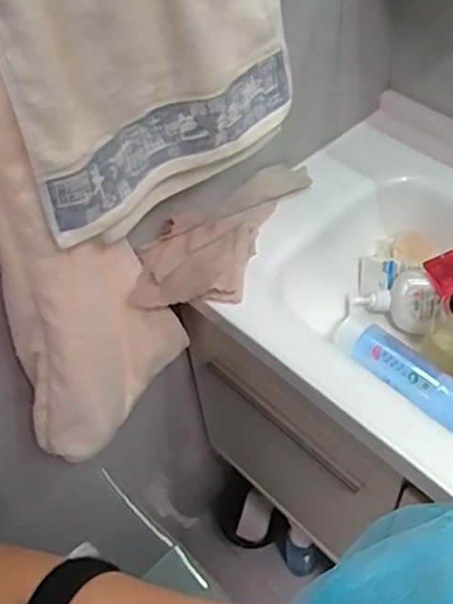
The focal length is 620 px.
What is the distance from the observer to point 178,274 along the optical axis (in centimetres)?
77.4

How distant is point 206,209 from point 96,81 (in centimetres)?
31.8

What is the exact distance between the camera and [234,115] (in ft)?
2.128

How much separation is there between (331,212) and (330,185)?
5.7cm

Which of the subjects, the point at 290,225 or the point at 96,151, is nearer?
the point at 96,151

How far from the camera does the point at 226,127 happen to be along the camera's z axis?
25.59 inches

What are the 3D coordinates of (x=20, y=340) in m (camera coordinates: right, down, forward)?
(-0.209, 0.036, 0.688)

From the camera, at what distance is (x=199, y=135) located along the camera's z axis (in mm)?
642

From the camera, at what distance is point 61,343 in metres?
0.659

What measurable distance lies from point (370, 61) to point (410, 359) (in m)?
0.461

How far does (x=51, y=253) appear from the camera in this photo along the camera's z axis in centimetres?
59.6

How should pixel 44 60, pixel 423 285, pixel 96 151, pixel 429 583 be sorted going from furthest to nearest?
pixel 423 285
pixel 96 151
pixel 44 60
pixel 429 583

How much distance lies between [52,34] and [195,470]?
112.2 centimetres

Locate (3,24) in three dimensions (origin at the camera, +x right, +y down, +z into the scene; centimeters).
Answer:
(-15.2, -19.5, 43.9)

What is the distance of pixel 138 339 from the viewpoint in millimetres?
809

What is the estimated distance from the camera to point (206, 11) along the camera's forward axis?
0.564 m

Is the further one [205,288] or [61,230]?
[205,288]

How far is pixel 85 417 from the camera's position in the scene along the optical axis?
75.1cm

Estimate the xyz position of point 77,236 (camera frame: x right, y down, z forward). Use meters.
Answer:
(-0.135, -0.065, 0.600)

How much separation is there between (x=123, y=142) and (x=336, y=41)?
395 millimetres

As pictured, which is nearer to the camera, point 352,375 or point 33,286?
point 33,286

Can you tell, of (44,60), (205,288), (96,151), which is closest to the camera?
(44,60)

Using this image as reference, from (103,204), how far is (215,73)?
170 mm
